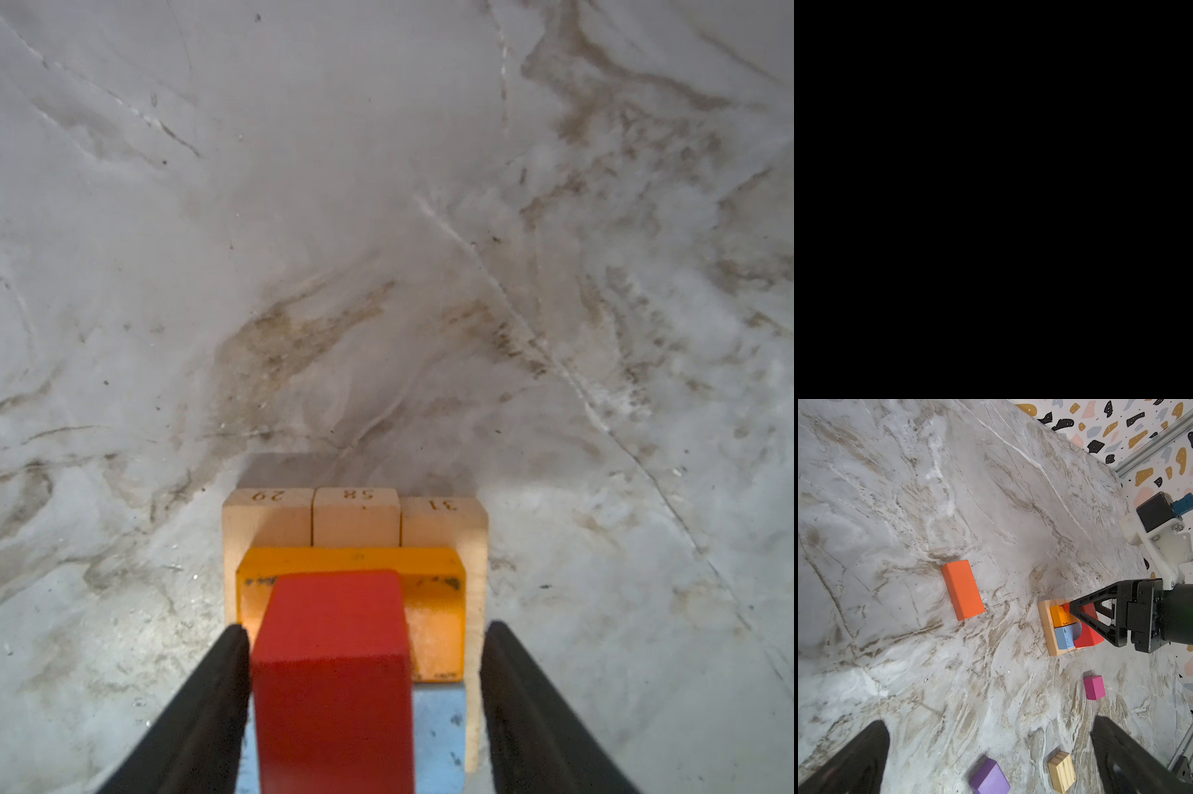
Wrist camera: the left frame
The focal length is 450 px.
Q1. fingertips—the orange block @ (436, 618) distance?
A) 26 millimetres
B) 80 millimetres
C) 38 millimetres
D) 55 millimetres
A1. A)

